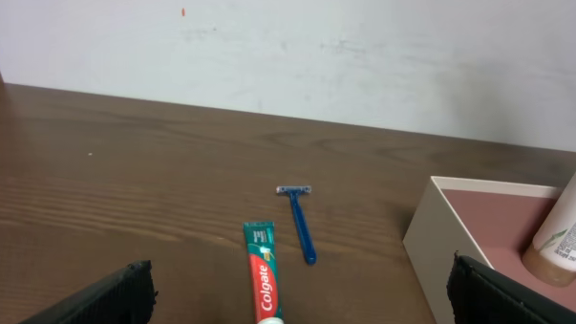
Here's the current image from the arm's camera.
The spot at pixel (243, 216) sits 36.1cm from the camera.
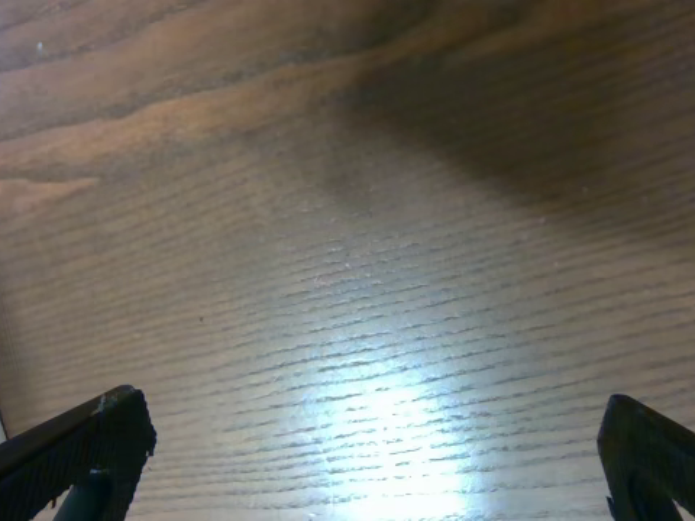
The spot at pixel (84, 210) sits 19.1cm from the camera.
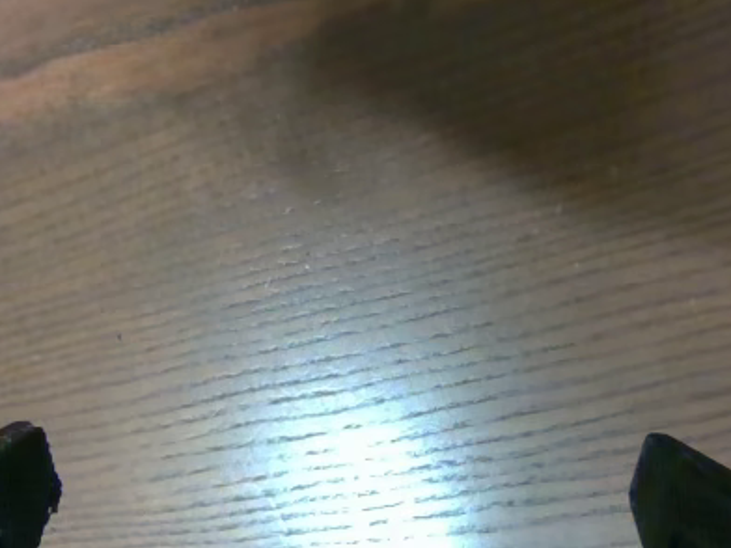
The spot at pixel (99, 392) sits 18.6cm from the camera.
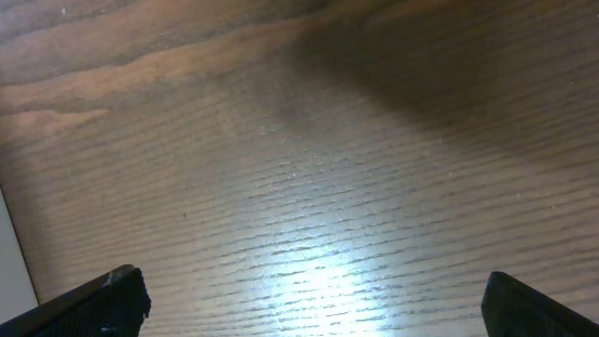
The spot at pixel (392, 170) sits 15.9cm from the camera.
